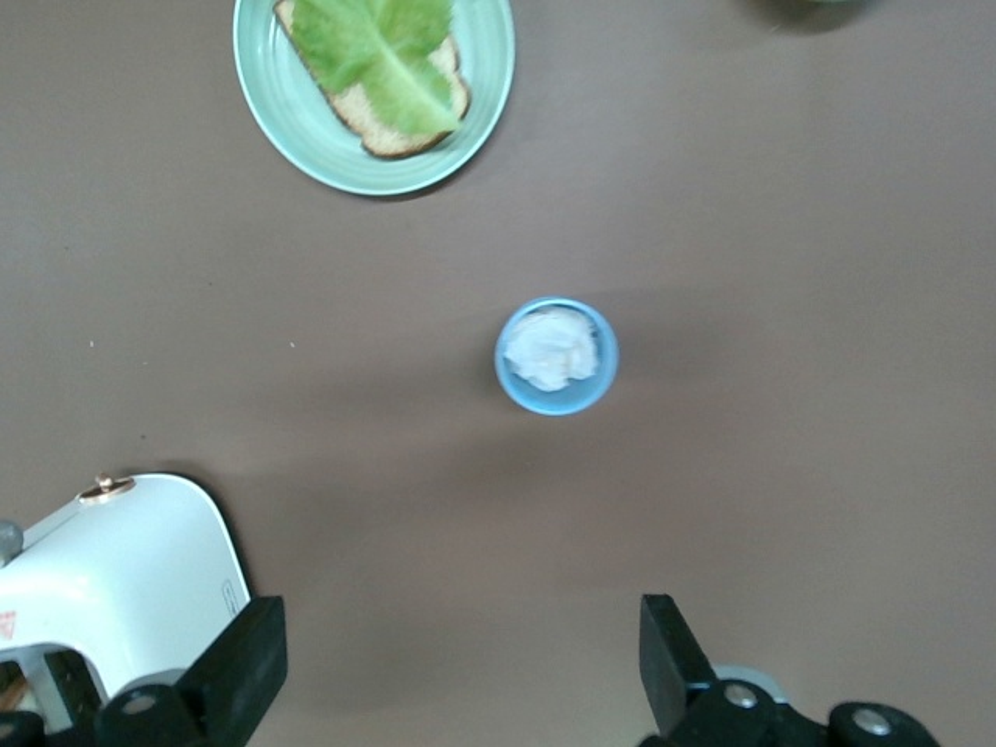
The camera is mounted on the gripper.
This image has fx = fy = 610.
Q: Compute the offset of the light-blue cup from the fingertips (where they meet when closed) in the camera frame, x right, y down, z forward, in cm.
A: (6.4, -5.1, 26.1)
